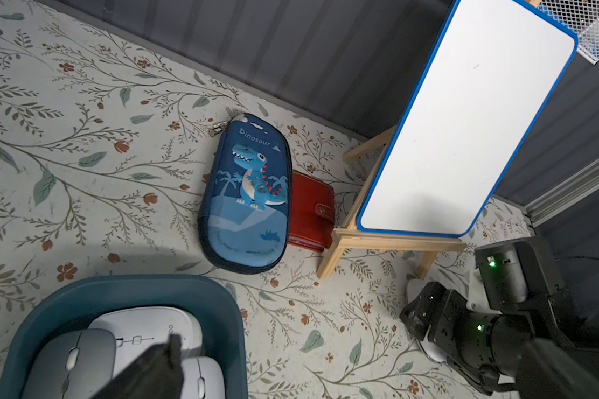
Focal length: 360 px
Relative to the gripper, how far over to the left or right is the red wallet at pixel (311, 226)? Answer in cm. Format: JSON Positive means right.
Answer:
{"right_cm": -5}
Forward gap along the tool axis between gripper tips and the dark teal storage box at pixel (88, 298)? Answer in cm. Format: JSON
Answer:
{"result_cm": 16}
How far are the fingers' ends from the white mouse at pixel (142, 327)? Answer in cm. Format: JSON
Answer:
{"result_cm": 30}
In the direction the gripper is pointing, how far off is the red wallet at pixel (311, 226)? Answer in cm. Format: JSON
Answer:
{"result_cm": 34}
Left or right of the claw is the dark teal storage box at pixel (88, 298)? Format: JSON
Answer:
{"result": "left"}
